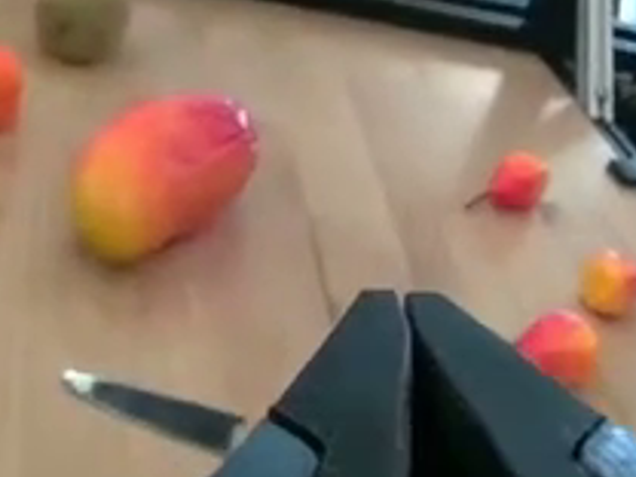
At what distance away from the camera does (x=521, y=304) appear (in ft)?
1.554

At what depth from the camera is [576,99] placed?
730 mm

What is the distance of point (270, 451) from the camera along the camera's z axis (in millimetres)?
71

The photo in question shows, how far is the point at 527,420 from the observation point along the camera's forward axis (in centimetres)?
7.5

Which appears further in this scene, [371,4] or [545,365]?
[371,4]

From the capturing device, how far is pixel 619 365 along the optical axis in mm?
451

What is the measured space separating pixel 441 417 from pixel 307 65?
58.2 centimetres

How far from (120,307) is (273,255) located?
0.085 metres

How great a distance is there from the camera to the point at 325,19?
73.6 cm

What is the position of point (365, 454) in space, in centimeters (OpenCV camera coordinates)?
(0.3, 1.5, 7.0)

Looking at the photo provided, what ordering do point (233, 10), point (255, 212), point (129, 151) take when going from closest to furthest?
point (129, 151)
point (255, 212)
point (233, 10)

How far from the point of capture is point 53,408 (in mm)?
342

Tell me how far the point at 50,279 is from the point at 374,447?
346mm

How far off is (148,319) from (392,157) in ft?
0.722

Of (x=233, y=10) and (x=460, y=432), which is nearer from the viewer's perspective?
(x=460, y=432)

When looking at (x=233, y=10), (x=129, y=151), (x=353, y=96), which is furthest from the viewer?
(x=233, y=10)

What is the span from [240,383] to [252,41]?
34.5 centimetres

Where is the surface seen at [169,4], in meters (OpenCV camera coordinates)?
(-0.104, -0.164, 0.682)

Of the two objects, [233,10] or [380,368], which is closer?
[380,368]

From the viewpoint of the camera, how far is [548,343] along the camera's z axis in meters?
0.420

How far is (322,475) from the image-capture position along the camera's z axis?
0.067m

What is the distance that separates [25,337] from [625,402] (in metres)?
0.248

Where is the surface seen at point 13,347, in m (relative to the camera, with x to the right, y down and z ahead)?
(-0.111, 0.039, 0.362)
